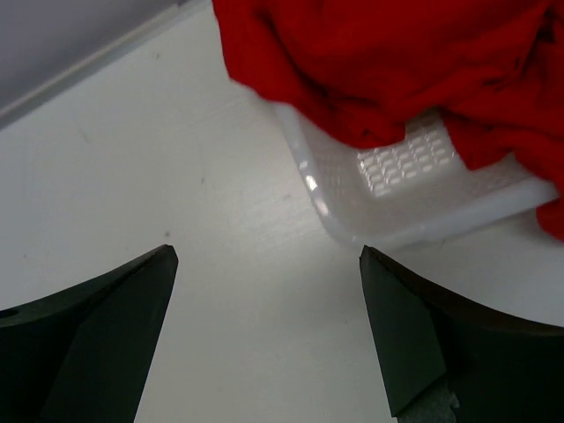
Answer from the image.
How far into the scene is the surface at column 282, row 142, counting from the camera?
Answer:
around 36.1 centimeters
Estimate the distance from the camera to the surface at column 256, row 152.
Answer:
around 36.7 centimeters
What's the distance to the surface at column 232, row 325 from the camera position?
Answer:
around 37.2 centimeters
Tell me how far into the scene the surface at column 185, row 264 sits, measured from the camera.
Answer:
around 38.5 centimeters
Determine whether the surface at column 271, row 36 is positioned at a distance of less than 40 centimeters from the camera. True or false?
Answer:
true
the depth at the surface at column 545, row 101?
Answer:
around 23.1 centimeters
